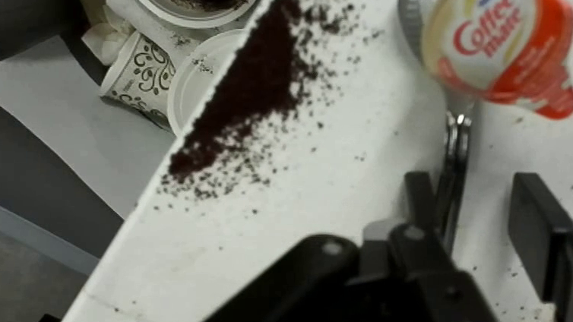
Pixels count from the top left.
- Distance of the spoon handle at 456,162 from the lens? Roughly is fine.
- 164 millimeters
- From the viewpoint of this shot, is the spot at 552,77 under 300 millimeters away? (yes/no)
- yes
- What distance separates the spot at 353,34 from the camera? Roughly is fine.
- 154 millimeters
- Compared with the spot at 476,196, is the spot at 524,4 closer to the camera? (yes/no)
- yes
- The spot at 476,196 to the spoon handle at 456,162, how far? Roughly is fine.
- 14 millimeters
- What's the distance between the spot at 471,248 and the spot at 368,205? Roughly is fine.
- 38 millimeters
